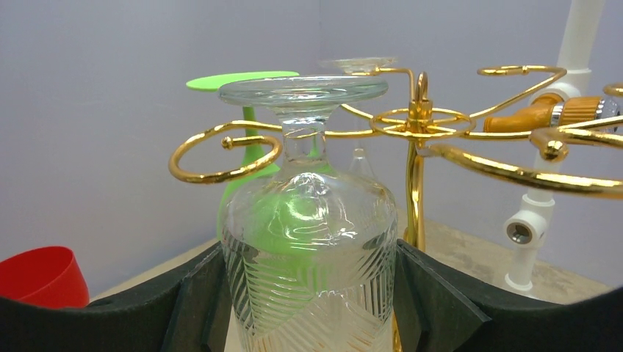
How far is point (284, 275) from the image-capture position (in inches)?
3.84

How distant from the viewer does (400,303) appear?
4.63 inches

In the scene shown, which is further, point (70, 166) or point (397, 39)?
point (397, 39)

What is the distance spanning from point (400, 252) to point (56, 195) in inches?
20.81

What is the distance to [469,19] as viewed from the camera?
1.701 feet

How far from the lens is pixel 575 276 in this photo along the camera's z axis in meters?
0.50

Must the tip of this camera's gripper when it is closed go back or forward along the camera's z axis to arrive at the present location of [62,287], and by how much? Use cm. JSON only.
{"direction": "forward", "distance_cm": 16.0}

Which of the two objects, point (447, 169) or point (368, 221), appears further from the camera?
point (447, 169)

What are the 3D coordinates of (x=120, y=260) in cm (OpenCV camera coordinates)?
(-33.6, 13.9, 54.1)

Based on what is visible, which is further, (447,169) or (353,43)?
(353,43)

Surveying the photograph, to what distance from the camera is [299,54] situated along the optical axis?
0.70 metres

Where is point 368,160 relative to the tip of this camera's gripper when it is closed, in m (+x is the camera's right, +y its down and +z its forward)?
(0.121, -0.081, 0.595)

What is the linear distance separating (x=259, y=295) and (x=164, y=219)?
0.55 m

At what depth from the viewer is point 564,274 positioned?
0.51 meters

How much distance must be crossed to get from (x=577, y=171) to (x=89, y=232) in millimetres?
758

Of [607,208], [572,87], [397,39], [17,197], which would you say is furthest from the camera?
[397,39]

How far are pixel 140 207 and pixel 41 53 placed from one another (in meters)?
0.26

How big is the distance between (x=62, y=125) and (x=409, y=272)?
0.52 m

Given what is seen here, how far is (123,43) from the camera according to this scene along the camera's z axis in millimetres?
465

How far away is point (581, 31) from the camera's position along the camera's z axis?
303mm

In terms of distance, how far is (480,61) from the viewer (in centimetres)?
52.4

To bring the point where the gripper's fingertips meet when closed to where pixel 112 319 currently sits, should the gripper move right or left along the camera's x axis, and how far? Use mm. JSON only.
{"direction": "left", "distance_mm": 41}

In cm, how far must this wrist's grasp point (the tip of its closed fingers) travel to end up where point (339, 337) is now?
4.4

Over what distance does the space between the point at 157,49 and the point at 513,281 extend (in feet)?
2.05

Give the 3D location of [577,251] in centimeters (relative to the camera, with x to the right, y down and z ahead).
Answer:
(41.4, 11.4, 50.1)

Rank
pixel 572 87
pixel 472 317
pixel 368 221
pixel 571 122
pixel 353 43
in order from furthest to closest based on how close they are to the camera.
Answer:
pixel 353 43 > pixel 572 87 > pixel 571 122 > pixel 368 221 > pixel 472 317

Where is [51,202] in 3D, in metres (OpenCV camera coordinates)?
(-0.383, 0.034, 0.453)
